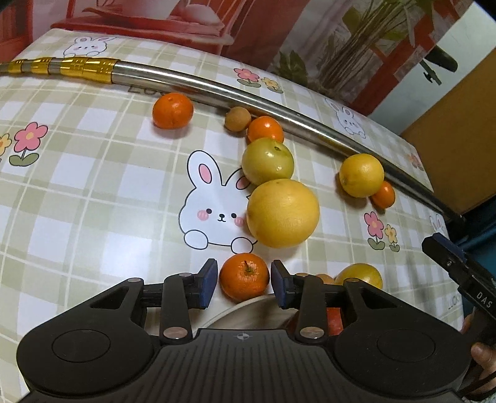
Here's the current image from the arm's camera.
> would the small brown fruit be more than 0.019 m across
Reply YES or NO.
YES.
> How far into the scene is the lemon, counting from the camera? Report lengths in meters. Use a full sentence.
The range from the camera to the lemon is 0.238 m.
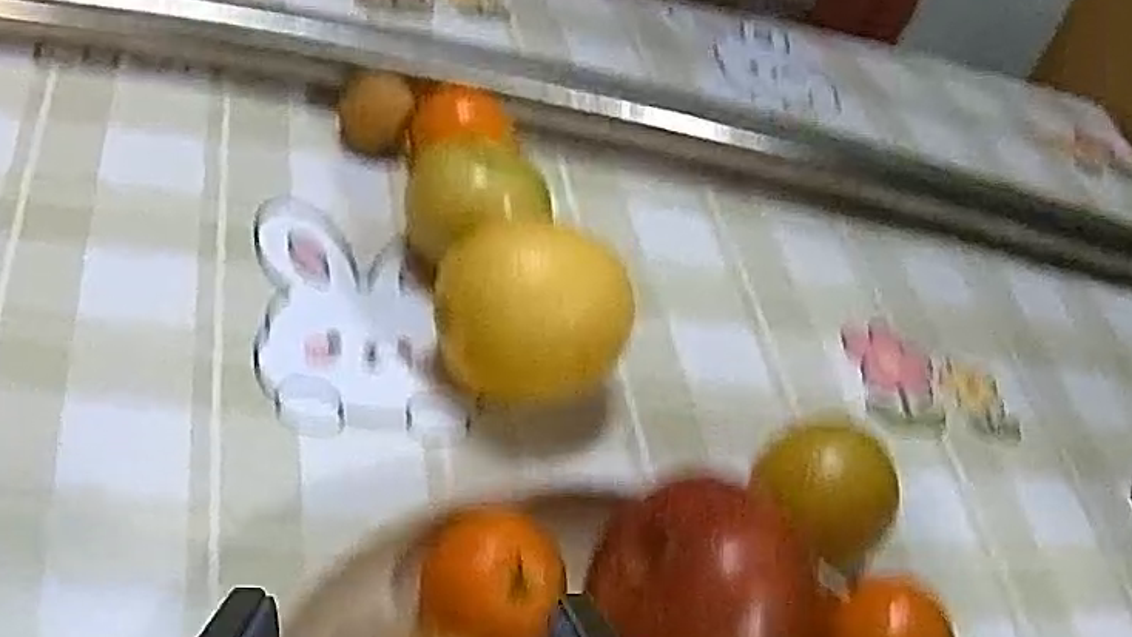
> How far into the scene is the pale plate, counting from the camera? Report lengths in meters. Use a full sentence.
The range from the camera to the pale plate is 0.253 m.
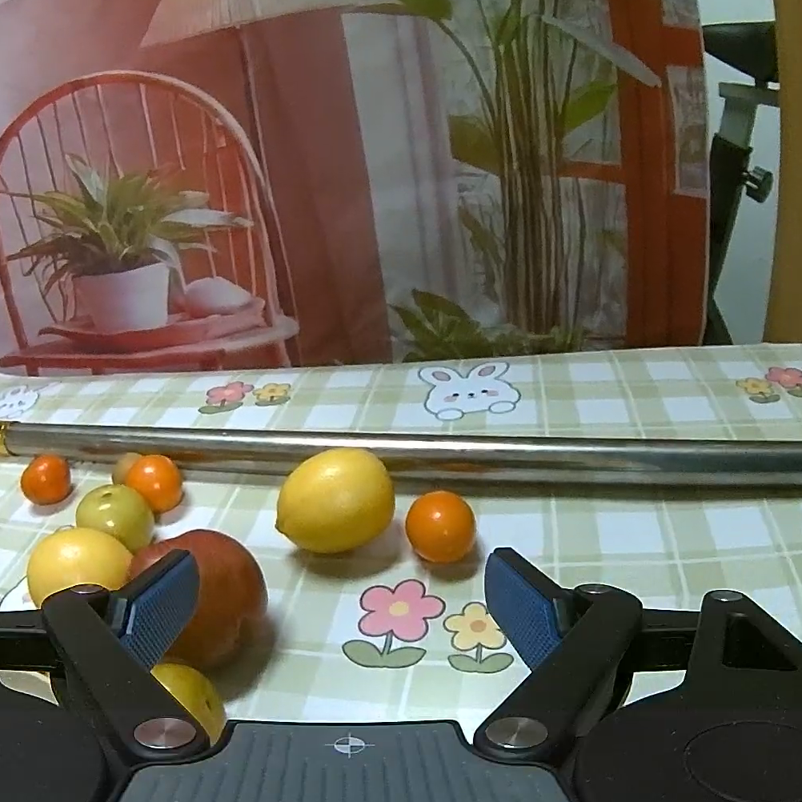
> How far into the scene is the small orange, counting from the camera? Report lengths in meters. Use a full sentence.
The range from the camera to the small orange is 0.293 m.
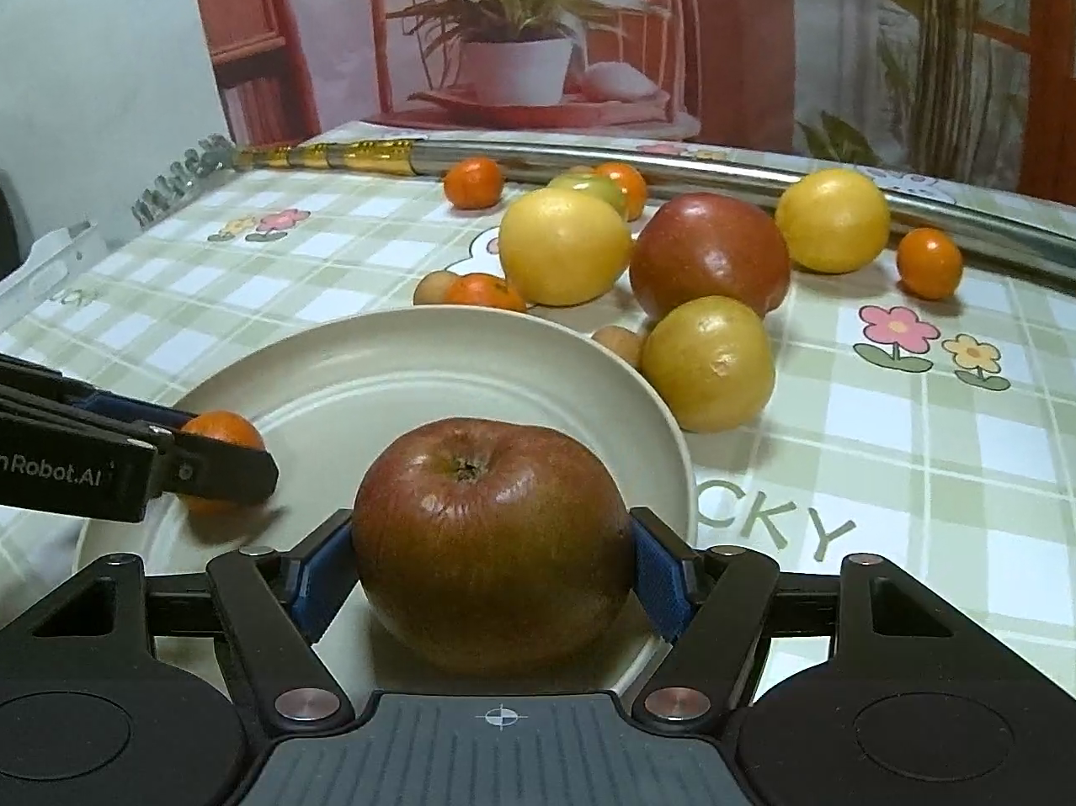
> How far into the scene is the dark red apple, counting from the camera? Report lengths in meters. Use a full sentence.
The range from the camera to the dark red apple is 0.111 m.
